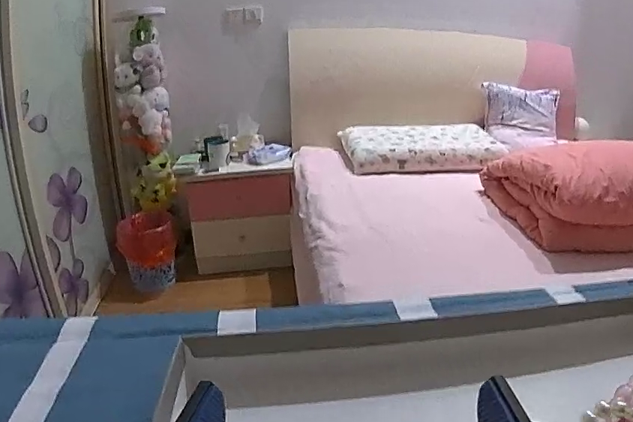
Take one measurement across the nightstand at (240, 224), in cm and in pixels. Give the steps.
True size: about 46.3 cm
Edge pixels: (235, 162), (244, 270)
Apparent size = sqrt((244 - 235)^2 + (270 - 162)^2) = 108 px
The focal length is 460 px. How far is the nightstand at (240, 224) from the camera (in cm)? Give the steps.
Distance from the camera = focal length * true size / apparent size = 460 * 46.3 / 108 = 197.2 cm
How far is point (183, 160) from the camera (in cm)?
186.7
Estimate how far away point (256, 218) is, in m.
1.874
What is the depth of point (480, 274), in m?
1.043
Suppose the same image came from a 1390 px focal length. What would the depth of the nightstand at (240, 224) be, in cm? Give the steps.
Distance from the camera = focal length * true size / apparent size = 1390 * 46.3 / 108 = 595.9 cm
